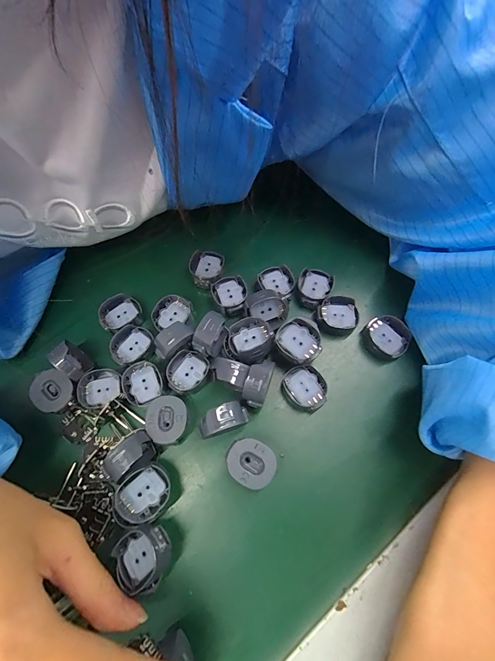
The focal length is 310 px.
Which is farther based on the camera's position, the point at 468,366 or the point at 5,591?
the point at 468,366

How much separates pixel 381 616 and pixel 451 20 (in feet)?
0.92

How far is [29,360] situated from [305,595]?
0.761 feet

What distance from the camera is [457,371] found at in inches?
5.75

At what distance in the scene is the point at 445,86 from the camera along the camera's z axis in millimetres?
141

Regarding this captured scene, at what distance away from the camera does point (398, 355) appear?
0.676 feet

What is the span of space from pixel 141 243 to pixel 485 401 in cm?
25.5

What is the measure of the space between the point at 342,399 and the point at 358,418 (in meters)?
0.01

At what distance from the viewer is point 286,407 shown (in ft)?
0.66

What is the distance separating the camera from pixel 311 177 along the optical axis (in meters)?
0.25

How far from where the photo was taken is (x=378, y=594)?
0.532ft

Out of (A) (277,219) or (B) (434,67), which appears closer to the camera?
(B) (434,67)

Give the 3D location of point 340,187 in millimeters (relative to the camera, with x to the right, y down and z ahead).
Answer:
(67, -102, 223)

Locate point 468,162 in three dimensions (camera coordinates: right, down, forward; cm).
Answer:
(11.6, -8.8, 16.3)

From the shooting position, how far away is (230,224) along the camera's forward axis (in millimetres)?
262

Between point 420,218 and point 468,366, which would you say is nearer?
point 468,366

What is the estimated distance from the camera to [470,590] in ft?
0.38

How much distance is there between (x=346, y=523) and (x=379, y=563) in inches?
0.97

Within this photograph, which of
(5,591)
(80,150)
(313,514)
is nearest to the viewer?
(5,591)

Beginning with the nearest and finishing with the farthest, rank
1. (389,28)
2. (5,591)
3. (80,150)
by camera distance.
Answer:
(5,591) < (389,28) < (80,150)

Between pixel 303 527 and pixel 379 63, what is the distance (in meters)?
0.24

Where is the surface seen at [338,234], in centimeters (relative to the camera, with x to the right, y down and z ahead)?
(7.1, -7.4, 24.3)

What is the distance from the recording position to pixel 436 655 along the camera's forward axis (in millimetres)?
114
